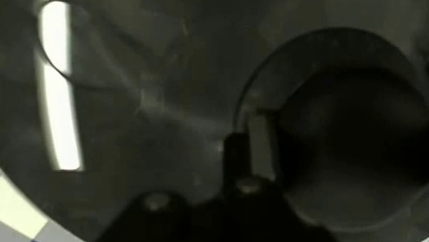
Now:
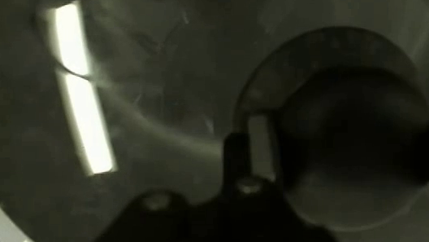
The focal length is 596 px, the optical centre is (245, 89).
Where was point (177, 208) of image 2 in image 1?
on the gripper
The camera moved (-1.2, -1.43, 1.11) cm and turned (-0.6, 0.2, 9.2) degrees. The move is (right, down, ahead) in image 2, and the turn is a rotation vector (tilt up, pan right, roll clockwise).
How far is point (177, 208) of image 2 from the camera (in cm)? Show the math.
Match in image 1: it moves with the camera, so can't triangulate
Depth ~ 11.6 cm
